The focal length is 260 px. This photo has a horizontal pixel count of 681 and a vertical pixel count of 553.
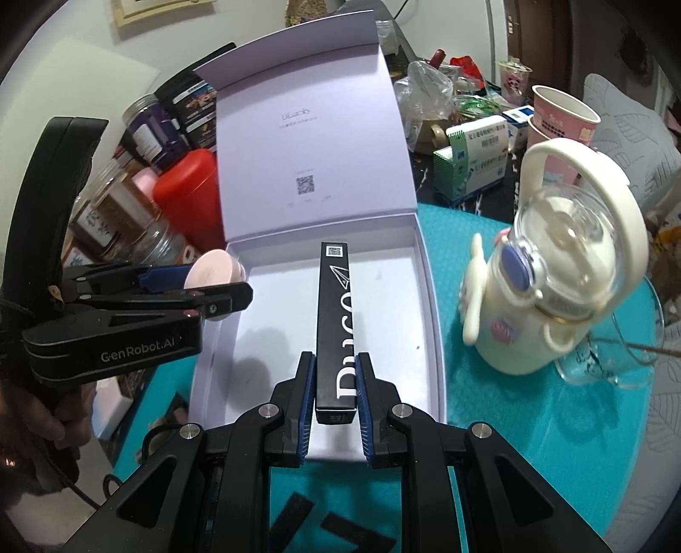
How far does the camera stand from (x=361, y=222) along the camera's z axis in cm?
26.3

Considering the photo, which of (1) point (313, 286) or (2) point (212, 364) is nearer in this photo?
(2) point (212, 364)

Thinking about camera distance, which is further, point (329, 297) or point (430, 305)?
point (430, 305)

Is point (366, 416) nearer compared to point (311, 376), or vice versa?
point (366, 416)

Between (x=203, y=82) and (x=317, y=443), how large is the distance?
0.463 metres

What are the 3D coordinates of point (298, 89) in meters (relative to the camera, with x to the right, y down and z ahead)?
(-0.043, -0.233, 0.237)

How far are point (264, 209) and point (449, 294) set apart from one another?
22.1 centimetres

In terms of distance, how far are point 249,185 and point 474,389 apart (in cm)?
31.8

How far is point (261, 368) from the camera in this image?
26.6 centimetres

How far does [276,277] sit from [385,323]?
0.147 metres

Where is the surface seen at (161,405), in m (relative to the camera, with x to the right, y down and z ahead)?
(-0.237, 0.157, 0.276)

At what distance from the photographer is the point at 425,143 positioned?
362 mm

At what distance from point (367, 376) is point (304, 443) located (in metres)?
0.039

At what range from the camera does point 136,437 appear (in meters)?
0.257

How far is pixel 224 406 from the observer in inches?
9.85

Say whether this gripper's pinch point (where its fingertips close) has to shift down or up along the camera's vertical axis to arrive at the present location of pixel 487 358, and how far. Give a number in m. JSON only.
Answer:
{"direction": "down", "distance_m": 0.024}

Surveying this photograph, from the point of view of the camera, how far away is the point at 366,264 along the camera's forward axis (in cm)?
29.6

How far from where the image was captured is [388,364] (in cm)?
23.6

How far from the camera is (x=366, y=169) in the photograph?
0.804ft

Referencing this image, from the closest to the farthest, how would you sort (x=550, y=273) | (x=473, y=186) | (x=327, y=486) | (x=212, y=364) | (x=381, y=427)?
(x=381, y=427), (x=550, y=273), (x=327, y=486), (x=212, y=364), (x=473, y=186)

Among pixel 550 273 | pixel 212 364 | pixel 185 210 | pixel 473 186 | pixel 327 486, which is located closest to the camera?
pixel 550 273

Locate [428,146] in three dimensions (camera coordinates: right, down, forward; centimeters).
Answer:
(15.4, -23.6, 36.5)

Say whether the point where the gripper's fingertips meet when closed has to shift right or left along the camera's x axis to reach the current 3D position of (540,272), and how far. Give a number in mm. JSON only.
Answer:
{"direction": "right", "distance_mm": 100}

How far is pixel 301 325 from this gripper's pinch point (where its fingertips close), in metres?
0.155

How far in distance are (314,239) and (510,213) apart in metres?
0.269

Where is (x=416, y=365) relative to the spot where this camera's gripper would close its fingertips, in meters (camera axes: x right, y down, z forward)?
(0.074, 0.033, 0.099)

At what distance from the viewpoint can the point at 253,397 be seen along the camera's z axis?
0.251 m
